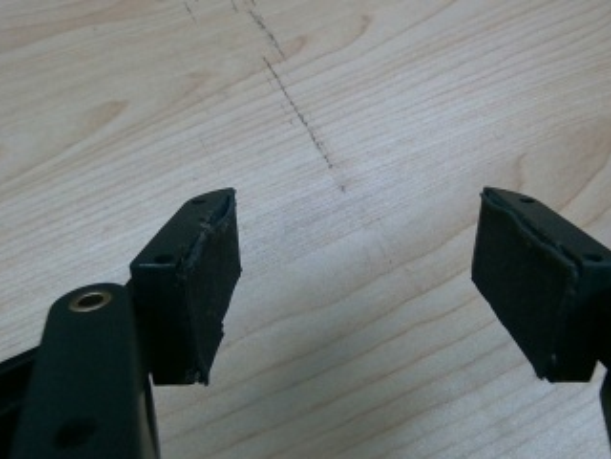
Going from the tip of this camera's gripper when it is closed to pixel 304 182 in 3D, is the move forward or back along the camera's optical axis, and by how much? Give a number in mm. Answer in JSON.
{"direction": "forward", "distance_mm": 48}

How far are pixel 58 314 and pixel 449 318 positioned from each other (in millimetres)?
113

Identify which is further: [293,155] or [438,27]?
[438,27]

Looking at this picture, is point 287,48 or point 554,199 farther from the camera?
point 287,48

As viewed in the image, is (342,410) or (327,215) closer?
(342,410)

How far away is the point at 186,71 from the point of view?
181 millimetres

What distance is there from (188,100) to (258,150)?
0.039 m

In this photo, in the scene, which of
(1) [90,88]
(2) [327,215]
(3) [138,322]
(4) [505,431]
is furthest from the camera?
(1) [90,88]

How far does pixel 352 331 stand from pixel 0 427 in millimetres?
94

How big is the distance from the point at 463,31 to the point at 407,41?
2.8cm

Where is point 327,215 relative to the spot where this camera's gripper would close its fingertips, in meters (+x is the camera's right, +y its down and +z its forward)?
(-0.008, -0.007, 0.042)

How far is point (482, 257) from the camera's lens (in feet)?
0.322

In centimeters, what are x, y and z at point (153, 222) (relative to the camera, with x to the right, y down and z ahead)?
(-5.4, -0.2, 15.2)

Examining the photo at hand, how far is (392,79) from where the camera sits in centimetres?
17.8

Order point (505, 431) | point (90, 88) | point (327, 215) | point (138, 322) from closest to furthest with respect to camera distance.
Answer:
point (138, 322)
point (505, 431)
point (327, 215)
point (90, 88)

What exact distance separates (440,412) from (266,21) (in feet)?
0.581

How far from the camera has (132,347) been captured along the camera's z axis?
0.063m

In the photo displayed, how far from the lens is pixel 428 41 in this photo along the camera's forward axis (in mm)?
188

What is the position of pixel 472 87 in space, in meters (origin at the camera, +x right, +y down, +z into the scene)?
(0.073, -0.062, 0.176)

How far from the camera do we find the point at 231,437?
0.408 ft

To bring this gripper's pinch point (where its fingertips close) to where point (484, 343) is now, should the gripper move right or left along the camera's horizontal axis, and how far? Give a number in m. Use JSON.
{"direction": "right", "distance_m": 0.042}

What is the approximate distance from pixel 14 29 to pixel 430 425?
0.768 feet

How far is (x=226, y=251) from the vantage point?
94 mm

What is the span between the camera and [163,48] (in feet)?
0.612

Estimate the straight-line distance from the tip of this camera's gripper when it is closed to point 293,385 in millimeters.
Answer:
54

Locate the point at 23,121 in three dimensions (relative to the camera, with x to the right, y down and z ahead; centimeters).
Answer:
(-11.2, -4.3, 17.1)

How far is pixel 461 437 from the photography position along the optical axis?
0.401 ft
